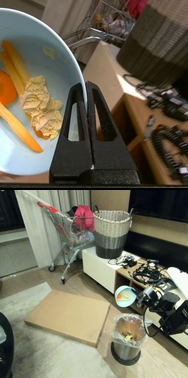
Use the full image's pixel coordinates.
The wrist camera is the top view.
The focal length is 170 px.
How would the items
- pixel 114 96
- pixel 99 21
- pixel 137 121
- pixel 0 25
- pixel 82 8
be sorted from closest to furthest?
1. pixel 0 25
2. pixel 137 121
3. pixel 114 96
4. pixel 99 21
5. pixel 82 8

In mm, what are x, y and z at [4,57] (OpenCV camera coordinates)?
(-88, -36, 155)

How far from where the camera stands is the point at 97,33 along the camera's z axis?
3.377 ft

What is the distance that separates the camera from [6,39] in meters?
0.14

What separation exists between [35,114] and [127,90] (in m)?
0.52

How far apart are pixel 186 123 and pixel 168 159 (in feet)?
0.99

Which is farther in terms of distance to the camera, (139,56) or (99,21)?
(99,21)

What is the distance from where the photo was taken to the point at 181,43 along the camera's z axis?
0.62m

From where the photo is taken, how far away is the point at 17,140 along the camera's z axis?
0.544ft

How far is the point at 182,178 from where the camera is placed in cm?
37.2

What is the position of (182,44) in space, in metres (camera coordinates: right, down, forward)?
(0.298, -0.170, 0.619)

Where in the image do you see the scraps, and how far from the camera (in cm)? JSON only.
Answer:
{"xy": [20, 96], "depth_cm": 16.3}

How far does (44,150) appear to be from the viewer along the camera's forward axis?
0.16 m

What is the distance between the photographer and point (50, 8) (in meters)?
1.40

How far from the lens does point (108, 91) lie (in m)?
0.76

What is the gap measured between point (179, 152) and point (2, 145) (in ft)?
1.45

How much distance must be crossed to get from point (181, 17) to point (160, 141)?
39.6 cm
